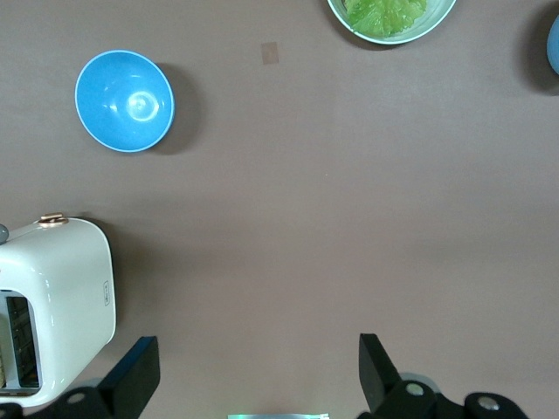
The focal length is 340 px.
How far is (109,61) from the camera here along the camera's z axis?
0.46m

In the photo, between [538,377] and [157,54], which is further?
[538,377]

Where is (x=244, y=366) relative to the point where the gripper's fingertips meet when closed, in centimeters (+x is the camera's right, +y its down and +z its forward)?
(-5.8, 21.8, 45.2)

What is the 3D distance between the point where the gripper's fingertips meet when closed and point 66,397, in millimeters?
83

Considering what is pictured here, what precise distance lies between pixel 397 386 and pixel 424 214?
19.41 inches

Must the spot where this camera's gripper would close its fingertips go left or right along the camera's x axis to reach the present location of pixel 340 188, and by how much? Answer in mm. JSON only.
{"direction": "right", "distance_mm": 103}

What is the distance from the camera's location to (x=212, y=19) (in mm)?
489

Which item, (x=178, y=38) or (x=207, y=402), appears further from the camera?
(x=207, y=402)

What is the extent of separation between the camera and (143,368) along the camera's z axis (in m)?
0.13

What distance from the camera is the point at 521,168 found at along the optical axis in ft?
1.77

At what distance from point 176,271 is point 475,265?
1.674 feet

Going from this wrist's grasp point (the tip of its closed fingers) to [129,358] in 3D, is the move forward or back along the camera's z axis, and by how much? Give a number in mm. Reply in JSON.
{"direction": "back", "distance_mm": 37}

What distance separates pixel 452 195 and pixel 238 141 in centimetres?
35.5

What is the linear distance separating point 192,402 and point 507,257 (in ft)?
2.05

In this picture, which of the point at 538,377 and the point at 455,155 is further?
the point at 538,377

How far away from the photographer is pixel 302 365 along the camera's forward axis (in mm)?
617

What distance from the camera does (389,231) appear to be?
22.10 inches

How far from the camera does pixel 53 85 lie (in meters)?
0.51

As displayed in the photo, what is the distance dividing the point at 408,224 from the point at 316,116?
0.762 ft

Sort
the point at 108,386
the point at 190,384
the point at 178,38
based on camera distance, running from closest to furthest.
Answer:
the point at 108,386
the point at 178,38
the point at 190,384

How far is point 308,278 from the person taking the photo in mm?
579

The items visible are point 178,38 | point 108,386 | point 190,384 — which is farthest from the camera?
point 190,384

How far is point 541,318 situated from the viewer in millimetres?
598

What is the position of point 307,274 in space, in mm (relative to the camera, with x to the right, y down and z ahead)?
(42, 104, 577)

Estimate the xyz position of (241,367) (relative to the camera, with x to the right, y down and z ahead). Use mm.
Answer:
(-75, 282, 617)

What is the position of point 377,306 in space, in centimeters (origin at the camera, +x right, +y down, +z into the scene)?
(16.7, 16.4, 59.2)

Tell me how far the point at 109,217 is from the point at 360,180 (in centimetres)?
41.3
